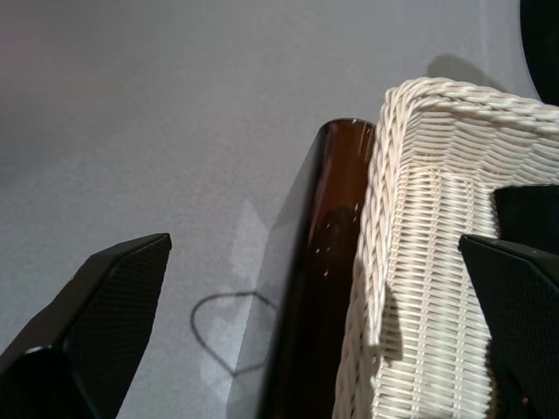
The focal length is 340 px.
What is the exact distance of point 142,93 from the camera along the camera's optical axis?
0.716 metres

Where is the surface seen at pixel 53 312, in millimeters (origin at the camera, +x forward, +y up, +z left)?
(68, -20, 45)

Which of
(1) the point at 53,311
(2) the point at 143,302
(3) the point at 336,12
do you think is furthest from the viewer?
(3) the point at 336,12

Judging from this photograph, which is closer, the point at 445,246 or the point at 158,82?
the point at 445,246

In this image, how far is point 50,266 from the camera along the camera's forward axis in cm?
59.2

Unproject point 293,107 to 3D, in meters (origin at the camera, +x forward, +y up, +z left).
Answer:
(0.681, 0.209, -0.033)

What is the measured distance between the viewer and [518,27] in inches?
29.05

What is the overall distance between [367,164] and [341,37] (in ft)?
2.008

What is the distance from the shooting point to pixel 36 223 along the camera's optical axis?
0.622 m

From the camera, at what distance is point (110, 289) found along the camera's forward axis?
77 mm

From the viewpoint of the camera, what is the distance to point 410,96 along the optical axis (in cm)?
19.8

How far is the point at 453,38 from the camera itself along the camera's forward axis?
726mm

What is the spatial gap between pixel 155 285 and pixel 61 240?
24.37 inches

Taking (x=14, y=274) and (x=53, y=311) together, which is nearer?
(x=53, y=311)

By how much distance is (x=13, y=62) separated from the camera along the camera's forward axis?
2.522ft

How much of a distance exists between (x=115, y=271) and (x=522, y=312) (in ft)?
0.313

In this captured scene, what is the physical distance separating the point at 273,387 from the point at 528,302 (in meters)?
0.157

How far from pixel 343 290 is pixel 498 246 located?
0.404ft

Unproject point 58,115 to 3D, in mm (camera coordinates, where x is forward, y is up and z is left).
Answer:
(708, 203, 459)

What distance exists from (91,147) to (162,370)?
44.6 centimetres

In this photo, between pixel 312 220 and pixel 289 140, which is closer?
pixel 312 220

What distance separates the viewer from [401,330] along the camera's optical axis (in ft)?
0.689

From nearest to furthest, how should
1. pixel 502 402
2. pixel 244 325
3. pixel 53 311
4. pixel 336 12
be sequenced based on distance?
pixel 53 311
pixel 502 402
pixel 244 325
pixel 336 12
